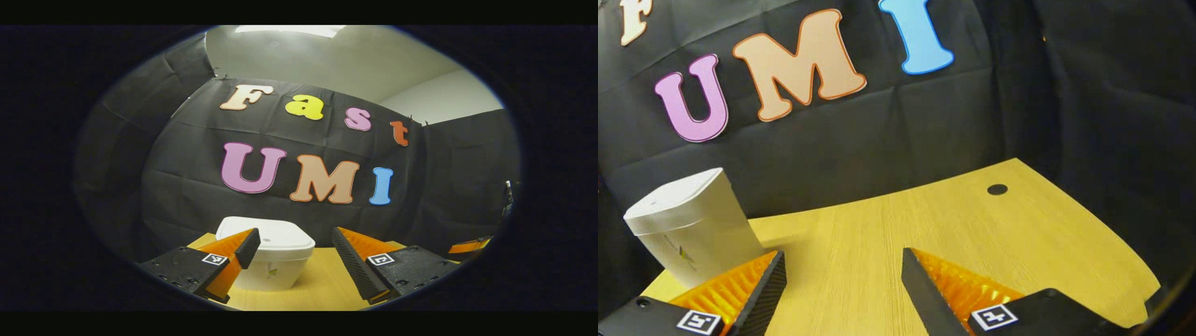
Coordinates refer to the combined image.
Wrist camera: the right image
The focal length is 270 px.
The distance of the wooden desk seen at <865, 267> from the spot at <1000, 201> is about 354mm.
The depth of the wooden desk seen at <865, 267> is 494mm.
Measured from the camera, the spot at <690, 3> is 502mm away.
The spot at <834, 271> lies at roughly 494mm from the camera.
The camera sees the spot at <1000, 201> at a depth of 605mm.
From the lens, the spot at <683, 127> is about 673mm away.
